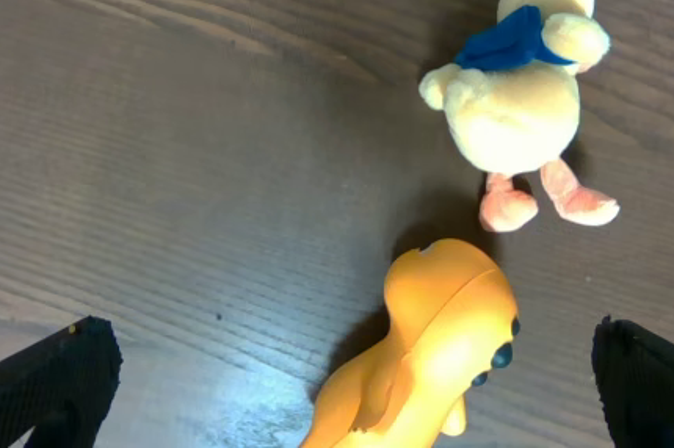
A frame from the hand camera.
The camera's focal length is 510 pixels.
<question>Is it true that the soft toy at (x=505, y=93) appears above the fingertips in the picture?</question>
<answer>Yes.</answer>
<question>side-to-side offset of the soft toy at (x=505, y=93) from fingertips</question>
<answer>Roughly 7.4cm right for the soft toy at (x=505, y=93).</answer>
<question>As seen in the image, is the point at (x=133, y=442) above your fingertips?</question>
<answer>No.</answer>
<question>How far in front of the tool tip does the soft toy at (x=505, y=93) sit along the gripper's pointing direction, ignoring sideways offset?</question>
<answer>Roughly 16.1cm.</answer>
